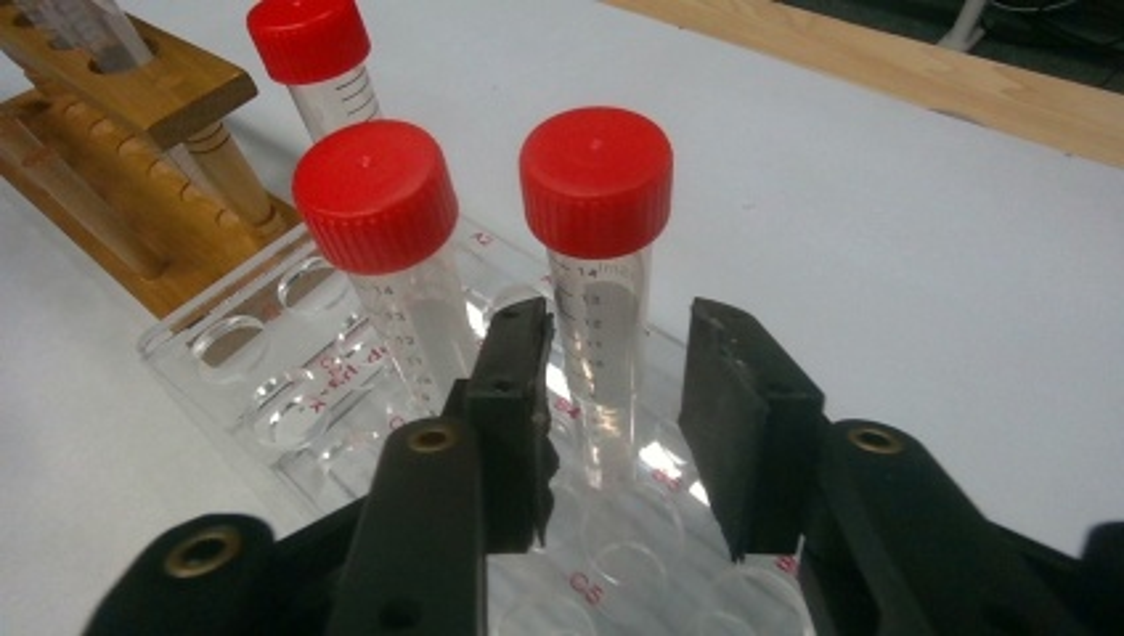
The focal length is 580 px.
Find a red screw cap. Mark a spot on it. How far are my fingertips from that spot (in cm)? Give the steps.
Where the fingertips would meet: at (606, 351), depth ~ 11.2 cm
Red screw cap: at (306, 33), depth ~ 10.4 cm
Forward = object depth - fingertip depth = 10.4 - 11.2 = -0.8 cm
Right of the fingertips ~ -5.5 cm
Down from the fingertips ~ -5.8 cm
Straight-line distance = sqrt(forward**2 + right**2 + down**2) = sqrt((-0.8)**2 + (-5.5)**2 + (-5.8)**2) = 8.0 cm
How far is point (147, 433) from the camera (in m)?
0.20
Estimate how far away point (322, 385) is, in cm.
12.7
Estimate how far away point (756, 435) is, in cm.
7.3
